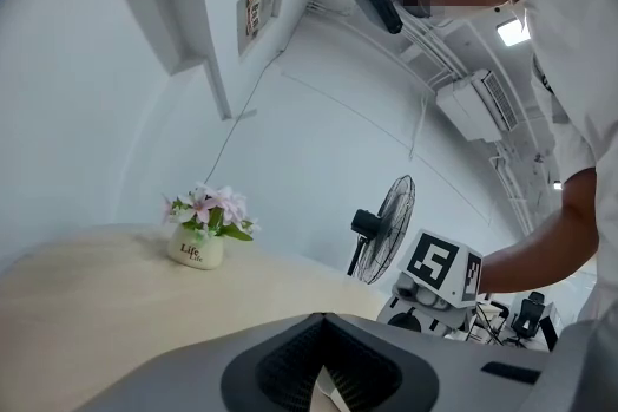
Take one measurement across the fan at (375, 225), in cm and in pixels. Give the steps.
Actual size ≈ 34.5 cm
Opposite edges: (353, 218), (404, 235)
Size in the image = √((404 − 353)² + (235 − 218)²) = 54 px
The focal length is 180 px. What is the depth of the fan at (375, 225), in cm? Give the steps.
Depth = focal length × actual size ÷ size in the image = 180 × 34.5 ÷ 54 = 115.0 cm
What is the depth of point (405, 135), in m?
1.918
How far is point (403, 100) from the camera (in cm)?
185.1
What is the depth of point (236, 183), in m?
1.437
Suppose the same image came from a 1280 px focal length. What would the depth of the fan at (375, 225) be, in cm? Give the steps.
Depth = focal length × actual size ÷ size in the image = 1280 × 34.5 ÷ 54 = 817.8 cm
